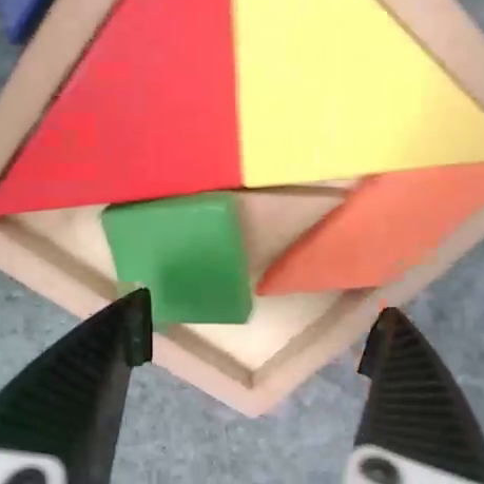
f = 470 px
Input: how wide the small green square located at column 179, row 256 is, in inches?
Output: 1.5 inches
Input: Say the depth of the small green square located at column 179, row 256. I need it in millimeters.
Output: 129 millimeters
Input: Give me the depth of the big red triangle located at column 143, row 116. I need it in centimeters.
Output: 11.8 centimeters
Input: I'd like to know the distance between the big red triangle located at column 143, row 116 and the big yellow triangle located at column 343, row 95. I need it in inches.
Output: 1.9 inches
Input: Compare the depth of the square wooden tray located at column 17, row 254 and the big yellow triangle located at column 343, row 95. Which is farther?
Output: the square wooden tray
